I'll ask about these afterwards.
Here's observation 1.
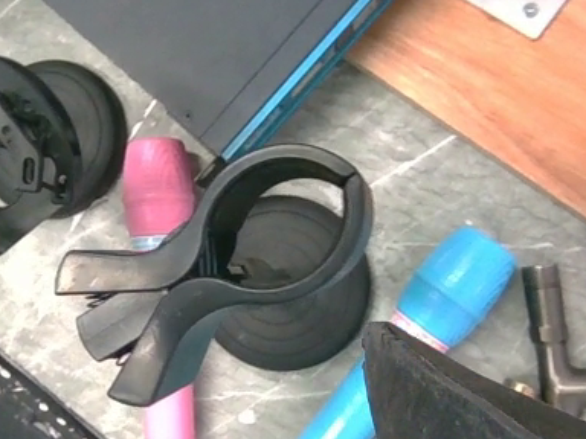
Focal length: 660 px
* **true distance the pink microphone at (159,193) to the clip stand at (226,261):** 19 centimeters
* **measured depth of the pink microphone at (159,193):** 40 centimeters
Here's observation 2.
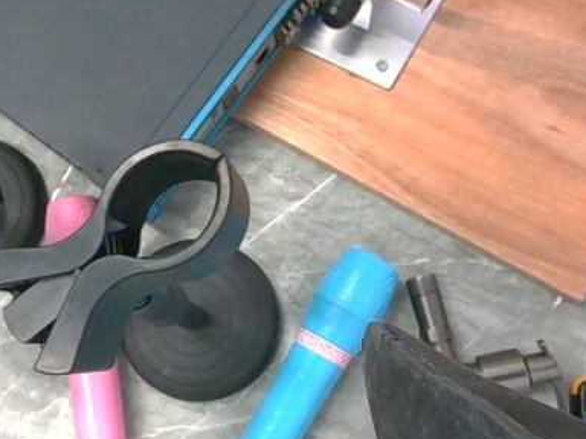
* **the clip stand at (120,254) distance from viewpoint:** 24 centimeters
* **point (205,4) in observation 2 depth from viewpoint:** 44 centimeters
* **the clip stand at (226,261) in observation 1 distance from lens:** 22 centimeters
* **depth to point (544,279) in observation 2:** 44 centimeters
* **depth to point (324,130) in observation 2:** 46 centimeters
